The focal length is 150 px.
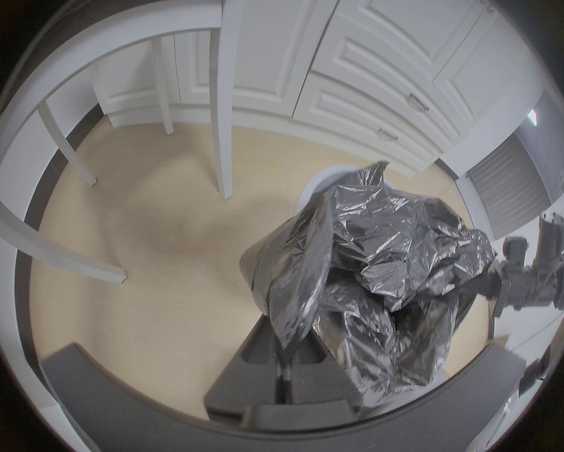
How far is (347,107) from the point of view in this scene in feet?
1.39

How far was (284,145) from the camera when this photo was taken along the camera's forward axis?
1.732ft

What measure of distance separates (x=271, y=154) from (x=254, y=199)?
0.20 m

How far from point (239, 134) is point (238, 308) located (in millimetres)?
555

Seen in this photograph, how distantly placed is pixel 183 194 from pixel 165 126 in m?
0.30

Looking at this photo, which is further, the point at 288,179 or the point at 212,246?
the point at 288,179

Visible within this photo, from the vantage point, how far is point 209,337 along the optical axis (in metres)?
0.25

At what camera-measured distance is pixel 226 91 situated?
0.15 meters

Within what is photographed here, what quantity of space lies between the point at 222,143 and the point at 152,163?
0.34 m

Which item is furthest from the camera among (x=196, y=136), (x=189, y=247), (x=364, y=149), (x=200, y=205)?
(x=364, y=149)

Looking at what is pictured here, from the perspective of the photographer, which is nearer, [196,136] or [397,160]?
[196,136]

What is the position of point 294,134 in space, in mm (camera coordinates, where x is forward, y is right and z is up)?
(555, 51, 371)

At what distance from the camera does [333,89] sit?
368mm

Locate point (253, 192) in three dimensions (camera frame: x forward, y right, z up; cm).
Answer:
(41.2, -8.0, 9.5)

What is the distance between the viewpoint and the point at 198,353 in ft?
0.76

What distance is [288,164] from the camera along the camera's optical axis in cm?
48.9

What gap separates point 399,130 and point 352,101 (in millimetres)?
257

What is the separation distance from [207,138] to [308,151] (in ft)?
1.23

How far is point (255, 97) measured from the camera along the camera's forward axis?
1.320 feet

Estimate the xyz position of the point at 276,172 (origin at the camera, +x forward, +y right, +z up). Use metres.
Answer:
(0.461, -0.016, 0.169)

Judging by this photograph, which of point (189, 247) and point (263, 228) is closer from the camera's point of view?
point (189, 247)

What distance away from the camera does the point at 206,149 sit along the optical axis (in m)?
0.43

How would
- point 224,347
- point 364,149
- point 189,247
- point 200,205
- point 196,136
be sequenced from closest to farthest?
point 224,347, point 189,247, point 200,205, point 196,136, point 364,149
